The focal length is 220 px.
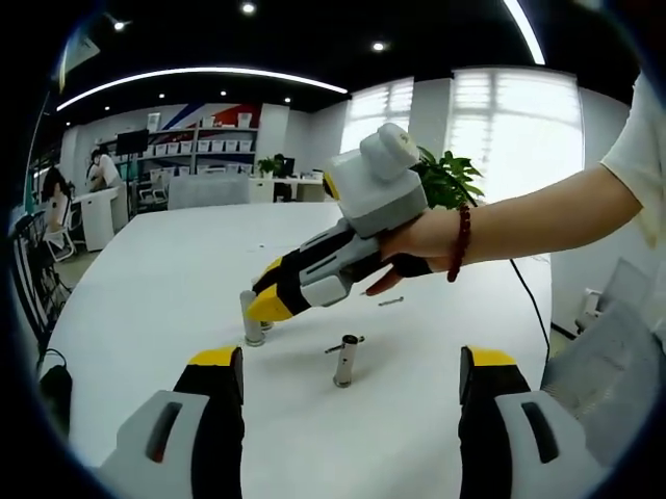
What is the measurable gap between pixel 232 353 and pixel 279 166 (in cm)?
350.7

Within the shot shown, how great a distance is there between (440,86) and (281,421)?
3316mm

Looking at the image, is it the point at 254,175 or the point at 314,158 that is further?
the point at 314,158

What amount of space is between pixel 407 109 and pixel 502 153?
1645mm

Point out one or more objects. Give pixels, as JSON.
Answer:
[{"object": "white desk", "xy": [157, 301]}]

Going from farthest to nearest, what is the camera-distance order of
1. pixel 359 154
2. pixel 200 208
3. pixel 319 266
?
pixel 200 208 > pixel 319 266 > pixel 359 154

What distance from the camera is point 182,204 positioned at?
32.21 inches

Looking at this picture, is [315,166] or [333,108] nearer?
[333,108]

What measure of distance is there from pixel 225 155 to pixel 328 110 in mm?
2563

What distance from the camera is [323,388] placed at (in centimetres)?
18.6

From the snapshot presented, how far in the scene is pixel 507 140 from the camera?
5.459ft

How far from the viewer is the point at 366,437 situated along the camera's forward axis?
0.455 ft

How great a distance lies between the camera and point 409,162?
0.473ft

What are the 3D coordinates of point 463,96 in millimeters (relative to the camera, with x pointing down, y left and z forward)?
(-1951, -1437, 1921)

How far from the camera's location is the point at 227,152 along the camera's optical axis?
4.020 metres

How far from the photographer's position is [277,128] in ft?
14.812

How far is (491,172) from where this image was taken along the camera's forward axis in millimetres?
1911

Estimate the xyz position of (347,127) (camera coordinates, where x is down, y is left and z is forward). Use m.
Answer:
(-2.530, 0.008, 3.901)
